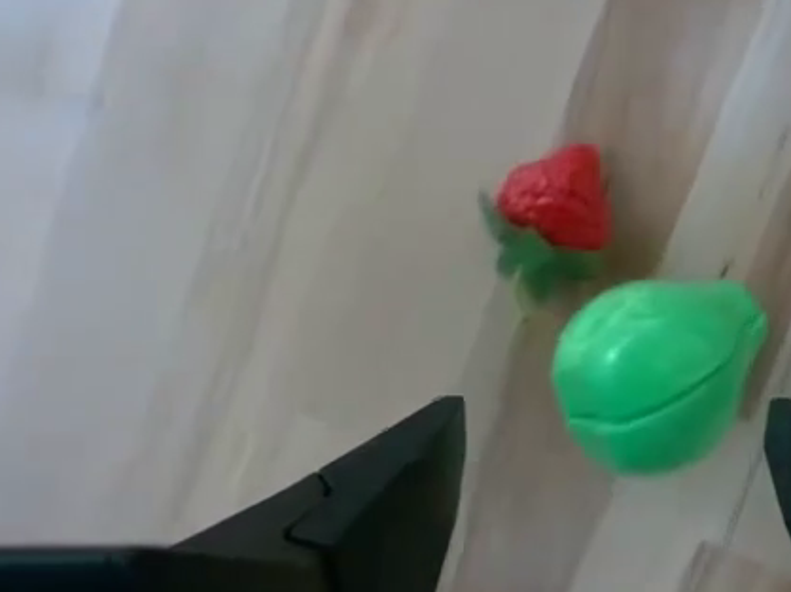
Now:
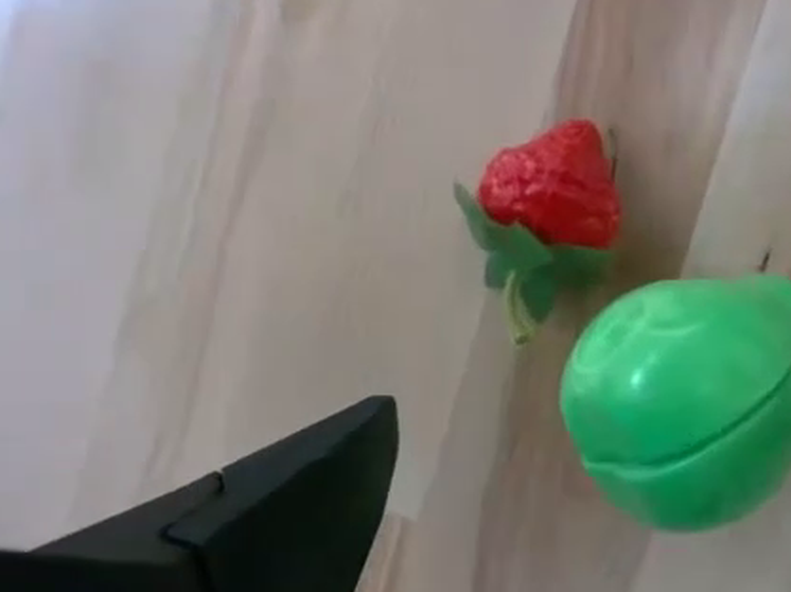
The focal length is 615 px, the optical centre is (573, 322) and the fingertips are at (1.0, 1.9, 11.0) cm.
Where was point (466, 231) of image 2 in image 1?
[484, 227]
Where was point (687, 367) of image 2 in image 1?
[651, 350]
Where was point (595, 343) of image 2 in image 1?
[582, 326]
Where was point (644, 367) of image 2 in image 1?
[618, 348]
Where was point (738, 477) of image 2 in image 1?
[685, 434]
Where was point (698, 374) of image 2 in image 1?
[658, 355]
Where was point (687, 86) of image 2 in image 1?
[675, 117]
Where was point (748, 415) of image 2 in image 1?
[694, 387]
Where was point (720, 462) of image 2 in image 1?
[670, 421]
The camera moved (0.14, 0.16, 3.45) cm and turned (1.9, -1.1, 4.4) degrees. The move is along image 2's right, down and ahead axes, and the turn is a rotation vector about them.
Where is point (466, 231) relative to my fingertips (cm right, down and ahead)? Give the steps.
Same point in image 1: (484, 227)
Lens distortion: small
Corrected for the turn = (484, 227) rotated by (-1.9, 1.1, -4.4) degrees = (490, 255)
Parallax in x = 490 - 466 = 24 px
Pixels from centre = 490 - 573 = -83 px
Depth = (focal length × move right - pixels from centre × move ahead) / parallax = (615 × 0.14 - (-83) × 3.45) / 24 = (86.1 - (-286.35)) / 24 = 372.45 / 24 = 15.5 cm
Right of the camera = (x - centre x) × depth / focal length = (466 - 573) × 15.5 / 615 = -2.7 cm
Down from the camera = (y - centre y) × depth / focal length = (231 - 322) × 15.5 / 615 = -2.3 cm
From the fingertips = (right, down, depth) - fingertips = (-2.7, -2.3, 15.5) - (1.0, 1.9, 11.0) = (-3.7, -4.2, 4.5) cm
Would closing now pinch that exact spot? no
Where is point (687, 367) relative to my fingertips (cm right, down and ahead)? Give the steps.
Same point in image 1: (651, 350)
Lens distortion: small
Corrected for the turn = (651, 350) rotated by (-1.9, 1.1, -4.4) degrees = (666, 364)
Parallax in x = 666 - 687 = -21 px
Pixels from centre = 666 - 573 = 93 px
Depth = (focal length × move right - pixels from centre × move ahead) / parallax = (615 × 0.14 - 93 × 3.45) / (-21) = (86.1 - 320.85) / (-21) = -234.75 / (-21) = 11.2 cm
Right of the camera = (x - centre x) × depth / focal length = (687 - 573) × 11.2 / 615 = 2.1 cm
Down from the camera = (y - centre y) × depth / focal length = (367 - 322) × 11.2 / 615 = 0.8 cm
From the fingertips = (right, down, depth) - fingertips = (2.1, 0.8, 11.2) - (1.0, 1.9, 11.0) = (1.1, -1.1, 0.2) cm
Would closing now pinch that exact spot? maybe
